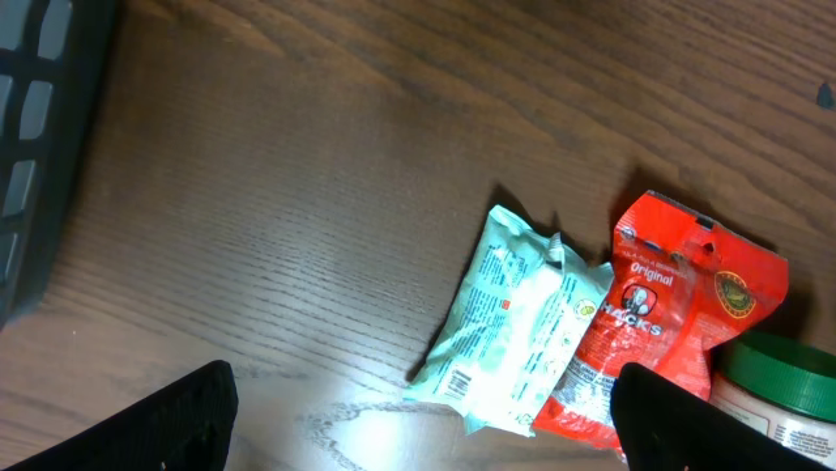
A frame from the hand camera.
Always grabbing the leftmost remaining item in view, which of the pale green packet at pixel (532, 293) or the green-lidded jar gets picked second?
the green-lidded jar
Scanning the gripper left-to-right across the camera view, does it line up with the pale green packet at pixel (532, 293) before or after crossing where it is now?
after
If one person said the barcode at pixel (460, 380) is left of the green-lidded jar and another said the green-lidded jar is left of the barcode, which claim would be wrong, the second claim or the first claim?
the second claim
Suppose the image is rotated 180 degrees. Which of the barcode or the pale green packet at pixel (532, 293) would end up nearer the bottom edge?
the pale green packet
